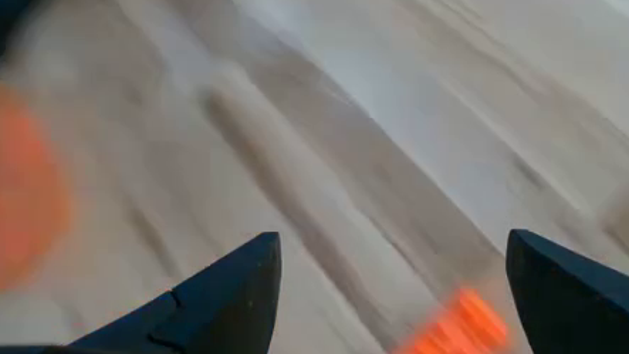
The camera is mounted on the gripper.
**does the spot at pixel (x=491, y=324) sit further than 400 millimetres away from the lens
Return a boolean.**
False

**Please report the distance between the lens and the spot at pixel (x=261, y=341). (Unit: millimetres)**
94 millimetres.

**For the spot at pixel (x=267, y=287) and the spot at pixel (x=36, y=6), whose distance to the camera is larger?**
The spot at pixel (x=36, y=6).

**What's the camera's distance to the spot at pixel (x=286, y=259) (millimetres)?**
306 millimetres.

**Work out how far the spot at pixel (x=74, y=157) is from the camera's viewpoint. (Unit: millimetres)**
417 millimetres.

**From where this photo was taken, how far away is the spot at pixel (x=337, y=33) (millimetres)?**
311 millimetres.

